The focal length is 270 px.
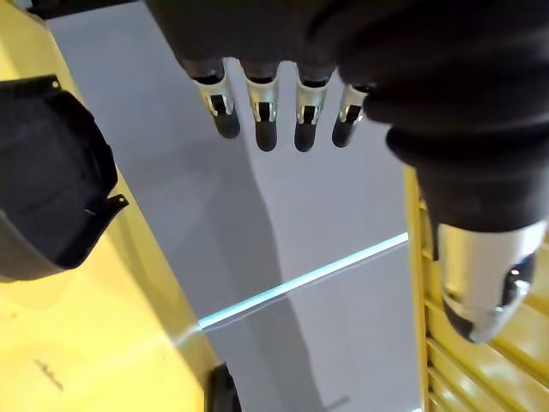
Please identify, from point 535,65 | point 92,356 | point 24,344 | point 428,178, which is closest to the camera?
point 535,65

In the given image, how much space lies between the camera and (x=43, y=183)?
0.155 m

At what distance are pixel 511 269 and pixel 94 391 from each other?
0.199m

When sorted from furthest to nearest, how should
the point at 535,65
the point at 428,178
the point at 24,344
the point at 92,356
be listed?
the point at 92,356 > the point at 24,344 > the point at 428,178 > the point at 535,65

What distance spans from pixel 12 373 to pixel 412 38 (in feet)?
0.550

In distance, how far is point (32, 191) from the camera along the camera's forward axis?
0.144 m

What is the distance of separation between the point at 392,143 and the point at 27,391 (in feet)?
0.535

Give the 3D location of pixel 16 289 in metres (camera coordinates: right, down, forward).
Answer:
(-0.120, 0.031, 0.121)

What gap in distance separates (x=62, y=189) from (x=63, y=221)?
2.4 centimetres

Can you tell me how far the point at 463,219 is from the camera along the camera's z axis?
0.062m

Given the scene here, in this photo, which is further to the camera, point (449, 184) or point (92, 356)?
point (92, 356)

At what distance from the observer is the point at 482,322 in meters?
0.078

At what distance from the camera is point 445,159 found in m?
0.055

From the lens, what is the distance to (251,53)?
0.219 ft

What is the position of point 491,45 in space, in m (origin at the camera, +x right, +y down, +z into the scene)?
(0.032, -0.027, 0.041)

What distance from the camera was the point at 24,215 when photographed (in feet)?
0.434

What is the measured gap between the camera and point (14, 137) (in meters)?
0.144

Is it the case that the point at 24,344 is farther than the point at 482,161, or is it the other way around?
the point at 24,344

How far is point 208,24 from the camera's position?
0.062m

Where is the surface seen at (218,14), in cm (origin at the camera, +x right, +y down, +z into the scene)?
(-1.4, -4.6, 5.9)

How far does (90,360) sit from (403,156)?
7.60 inches

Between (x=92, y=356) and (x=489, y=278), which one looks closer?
(x=489, y=278)
